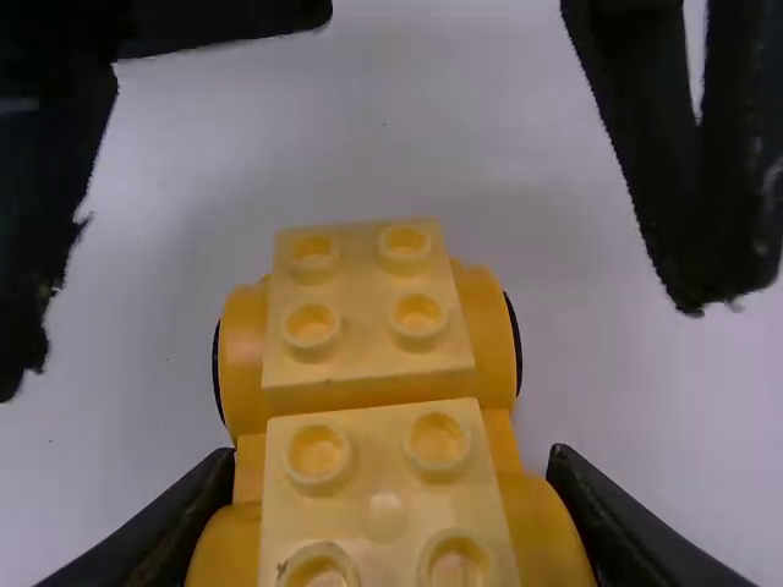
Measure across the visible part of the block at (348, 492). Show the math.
True span: about 3.3 cm
Edges: (263, 492), (498, 492)
Span in the image = 498 - 263 = 235 px
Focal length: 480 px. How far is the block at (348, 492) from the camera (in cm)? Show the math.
Depth = focal length * true span / span in the image = 480 * 3.3 / 235 = 6.7 cm
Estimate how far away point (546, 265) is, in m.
0.141
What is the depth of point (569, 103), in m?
0.194
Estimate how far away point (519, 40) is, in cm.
23.0
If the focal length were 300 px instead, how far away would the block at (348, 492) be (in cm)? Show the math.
Depth = focal length * true span / span in the image = 300 * 3.3 / 235 = 4.2 cm
